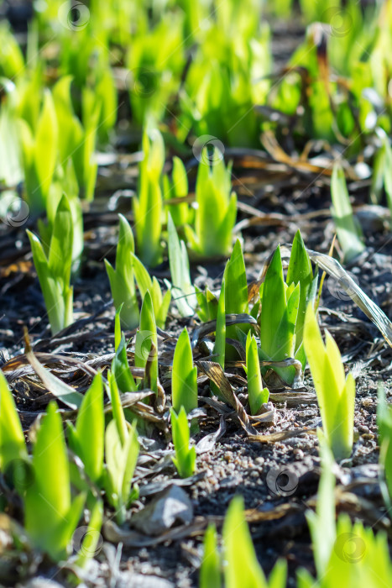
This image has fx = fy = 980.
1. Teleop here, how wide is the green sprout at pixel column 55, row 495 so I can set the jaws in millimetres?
34
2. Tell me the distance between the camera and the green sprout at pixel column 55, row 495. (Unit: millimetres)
592
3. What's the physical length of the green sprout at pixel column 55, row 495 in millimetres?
95
